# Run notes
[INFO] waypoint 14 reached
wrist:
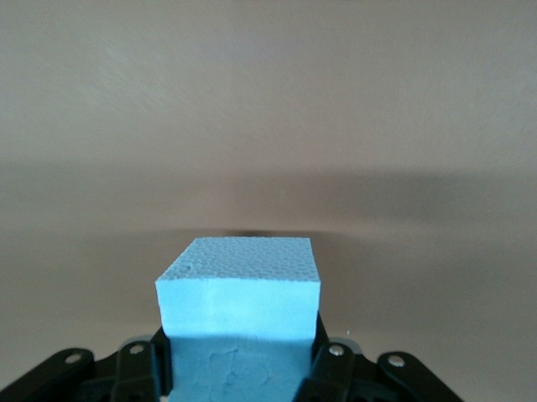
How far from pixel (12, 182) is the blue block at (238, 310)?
18.2 centimeters
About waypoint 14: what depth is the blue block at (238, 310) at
12.1 centimeters
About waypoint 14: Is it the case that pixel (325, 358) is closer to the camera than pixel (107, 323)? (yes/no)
Yes
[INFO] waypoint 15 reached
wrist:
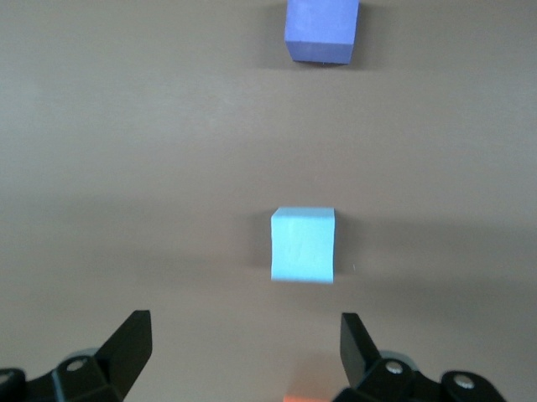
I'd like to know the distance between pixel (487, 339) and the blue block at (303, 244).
23.4 centimeters
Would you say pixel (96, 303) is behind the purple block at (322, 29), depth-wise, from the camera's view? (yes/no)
Yes
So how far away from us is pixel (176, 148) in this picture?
37.1 centimeters
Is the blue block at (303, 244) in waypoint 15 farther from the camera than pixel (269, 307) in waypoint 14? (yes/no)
Yes
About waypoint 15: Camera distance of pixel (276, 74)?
34.3 centimeters
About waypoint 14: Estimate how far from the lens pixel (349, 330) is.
21.8 centimeters
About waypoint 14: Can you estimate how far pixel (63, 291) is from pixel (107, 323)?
3.7 centimeters
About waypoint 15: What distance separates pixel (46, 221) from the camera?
41.1 centimeters
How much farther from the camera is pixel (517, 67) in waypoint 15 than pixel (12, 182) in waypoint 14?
10.1 centimeters
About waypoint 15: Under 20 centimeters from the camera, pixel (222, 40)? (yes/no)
No
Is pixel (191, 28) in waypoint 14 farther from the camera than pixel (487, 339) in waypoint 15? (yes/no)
No
